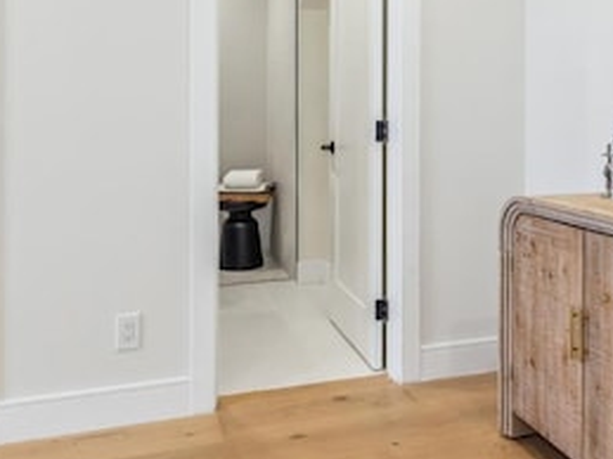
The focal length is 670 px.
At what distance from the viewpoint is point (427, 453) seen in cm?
231

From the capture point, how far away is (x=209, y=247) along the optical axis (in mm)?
2598

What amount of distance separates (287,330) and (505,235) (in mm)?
1593

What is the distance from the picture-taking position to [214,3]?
7.99 ft

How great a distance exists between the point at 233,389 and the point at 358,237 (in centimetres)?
89

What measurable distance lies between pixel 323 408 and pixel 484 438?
621 millimetres

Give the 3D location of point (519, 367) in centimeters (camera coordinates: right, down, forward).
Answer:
(72, 45, 227)

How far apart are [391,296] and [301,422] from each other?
0.65 meters

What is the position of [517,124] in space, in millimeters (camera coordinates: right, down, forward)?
(936, -467, 2837)

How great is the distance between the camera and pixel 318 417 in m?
2.60

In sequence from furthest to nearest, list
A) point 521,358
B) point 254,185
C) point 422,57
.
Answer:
1. point 254,185
2. point 422,57
3. point 521,358

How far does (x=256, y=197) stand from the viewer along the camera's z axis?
4.60m

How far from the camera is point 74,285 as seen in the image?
251 cm

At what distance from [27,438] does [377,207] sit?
155cm

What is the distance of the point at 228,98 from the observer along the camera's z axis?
515 cm

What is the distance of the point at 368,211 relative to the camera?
9.93ft

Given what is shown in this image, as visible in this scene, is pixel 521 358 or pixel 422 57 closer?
pixel 521 358

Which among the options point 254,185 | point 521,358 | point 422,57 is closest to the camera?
point 521,358

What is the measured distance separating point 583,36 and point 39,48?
2.01 m

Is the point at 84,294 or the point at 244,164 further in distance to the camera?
the point at 244,164

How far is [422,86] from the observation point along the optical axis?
2699 millimetres

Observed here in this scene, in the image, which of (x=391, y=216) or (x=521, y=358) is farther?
(x=391, y=216)

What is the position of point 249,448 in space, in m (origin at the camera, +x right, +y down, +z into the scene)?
(-0.18, 0.72, 2.40)
